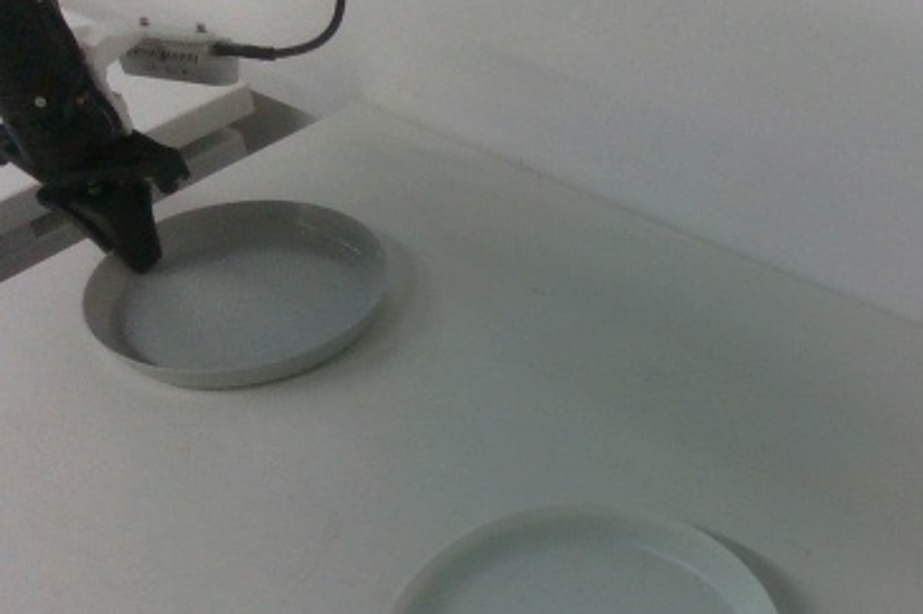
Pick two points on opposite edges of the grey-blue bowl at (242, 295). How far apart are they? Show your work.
Physical size ≈ 18.6 cm
Edge pixels: (90, 325), (388, 265)
Size in pixels = sqrt((388 - 90)^2 + (325 - 265)^2) = 304 px
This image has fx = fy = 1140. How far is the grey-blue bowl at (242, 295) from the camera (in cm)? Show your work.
Distance from the camera = focal length * physical size / size in pixels = 1140 * 18.6 / 304 = 69.8 cm
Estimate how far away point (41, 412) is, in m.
0.663
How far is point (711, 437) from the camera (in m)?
0.651
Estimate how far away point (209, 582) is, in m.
0.569
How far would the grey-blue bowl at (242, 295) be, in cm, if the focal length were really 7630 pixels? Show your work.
Distance from the camera = focal length * physical size / size in pixels = 7630 * 18.6 / 304 = 466.8 cm
